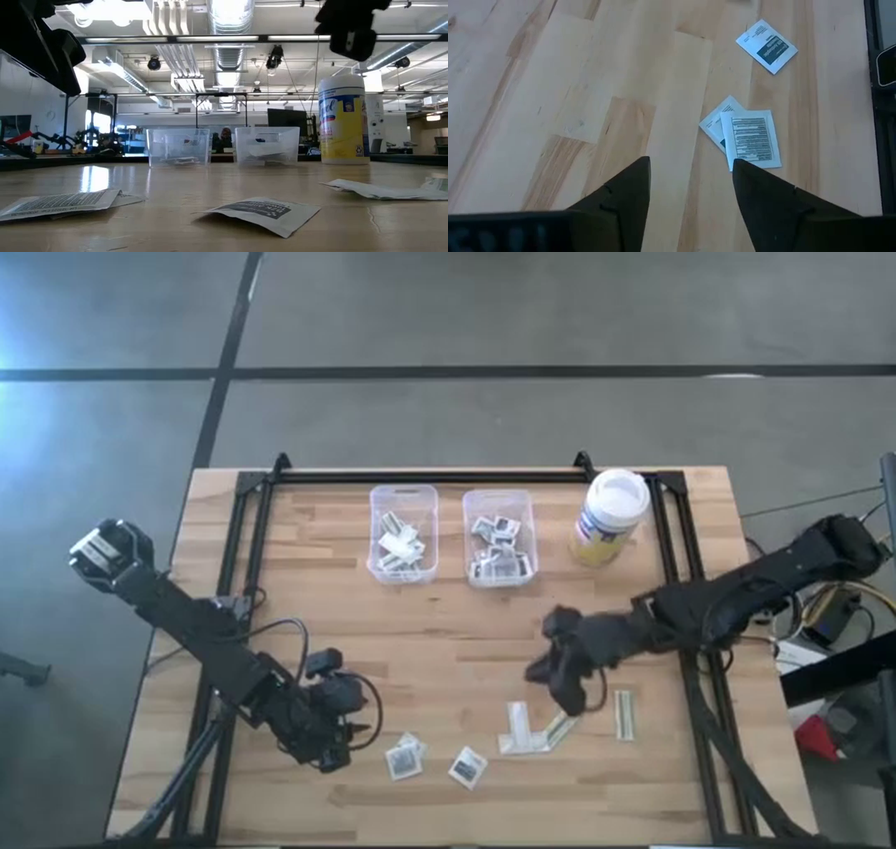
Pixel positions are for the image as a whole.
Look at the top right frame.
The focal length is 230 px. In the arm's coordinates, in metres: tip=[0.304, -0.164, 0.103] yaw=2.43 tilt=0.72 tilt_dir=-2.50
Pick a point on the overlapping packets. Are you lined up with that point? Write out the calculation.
Overlapping packets: at (746, 136)
Going straight down, the gripper lands at: (665, 187)
Error right in the image ~ 0.075 m
Error up in the image ~ 0.048 m
Image right, in the arm's axes = (cos(yaw), sin(yaw)) = (cos(2.43), sin(2.43)) = (-0.757, 0.653)
Image up, in the arm's axes = (-sin(yaw), cos(yaw)) = (-0.653, -0.757)
Move = error right * image right + error up * image up = 0.075 * (-0.757, 0.653) + 0.048 * (-0.653, -0.757) = (-0.088, 0.013) m
Goal = tip + move = (0.304, -0.164) + (-0.088, 0.013) = (0.216, -0.151) m
Length of the move = sqrt((-0.088)**2 + 0.013**2) = 0.089 m
Lined up (within 0.02 m)? 0.089 >= 0.02, so no
